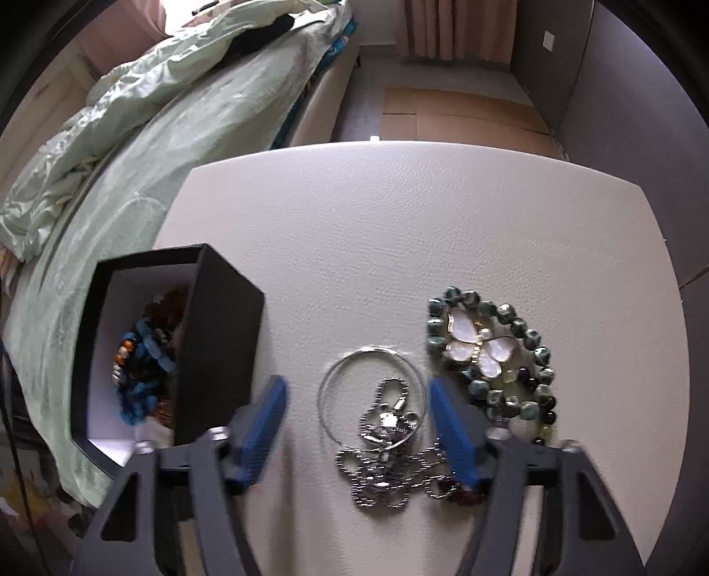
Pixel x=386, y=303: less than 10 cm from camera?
no
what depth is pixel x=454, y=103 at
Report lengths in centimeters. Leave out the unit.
81.3
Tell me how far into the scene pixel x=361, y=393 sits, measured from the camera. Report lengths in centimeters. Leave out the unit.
12.6
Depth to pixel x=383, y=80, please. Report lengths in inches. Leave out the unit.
36.7
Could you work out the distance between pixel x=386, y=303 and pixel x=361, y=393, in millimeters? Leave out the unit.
46
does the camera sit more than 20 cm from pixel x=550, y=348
no
